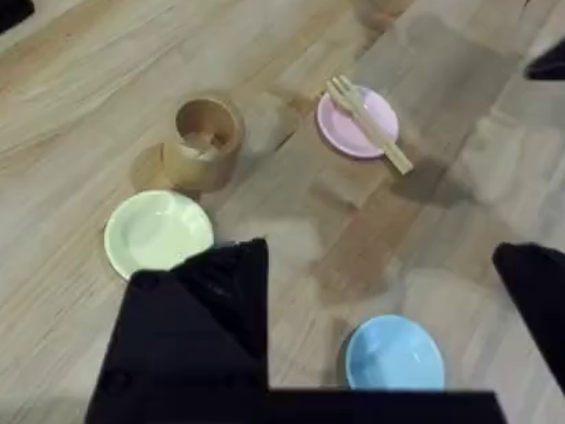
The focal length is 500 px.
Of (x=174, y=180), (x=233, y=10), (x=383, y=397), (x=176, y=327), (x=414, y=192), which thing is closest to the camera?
(x=383, y=397)

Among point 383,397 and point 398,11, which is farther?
point 398,11

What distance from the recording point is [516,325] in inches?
16.87

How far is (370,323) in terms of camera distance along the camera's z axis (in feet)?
1.26

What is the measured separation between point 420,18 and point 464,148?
168 millimetres

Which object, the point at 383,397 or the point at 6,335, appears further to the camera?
the point at 6,335

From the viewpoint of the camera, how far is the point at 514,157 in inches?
20.13

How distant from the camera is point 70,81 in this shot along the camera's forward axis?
1.385ft

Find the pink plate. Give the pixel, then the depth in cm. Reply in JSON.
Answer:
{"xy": [351, 126], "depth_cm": 47.0}

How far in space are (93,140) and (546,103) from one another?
1.549ft

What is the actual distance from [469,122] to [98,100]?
360mm

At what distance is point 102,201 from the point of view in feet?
1.26

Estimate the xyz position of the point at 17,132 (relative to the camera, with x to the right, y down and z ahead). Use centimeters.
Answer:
(-21.0, -6.3, 39.1)

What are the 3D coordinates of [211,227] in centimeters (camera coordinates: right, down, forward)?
(-5.5, 1.2, 38.4)

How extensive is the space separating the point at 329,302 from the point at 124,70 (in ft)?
0.88

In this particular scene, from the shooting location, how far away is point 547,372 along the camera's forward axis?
0.42m

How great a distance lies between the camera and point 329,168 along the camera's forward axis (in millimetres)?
450

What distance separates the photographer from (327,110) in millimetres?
466
